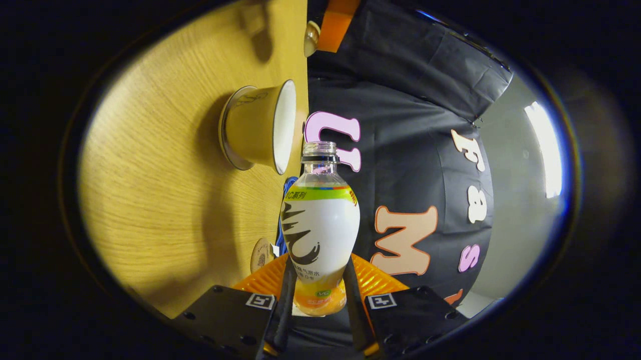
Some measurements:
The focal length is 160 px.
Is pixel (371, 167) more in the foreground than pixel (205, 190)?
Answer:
No
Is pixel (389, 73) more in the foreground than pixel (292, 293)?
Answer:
No
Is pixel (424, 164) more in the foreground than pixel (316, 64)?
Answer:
Yes
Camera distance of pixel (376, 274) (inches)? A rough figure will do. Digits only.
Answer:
4
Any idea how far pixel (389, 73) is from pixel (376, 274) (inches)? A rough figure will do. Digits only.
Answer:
39
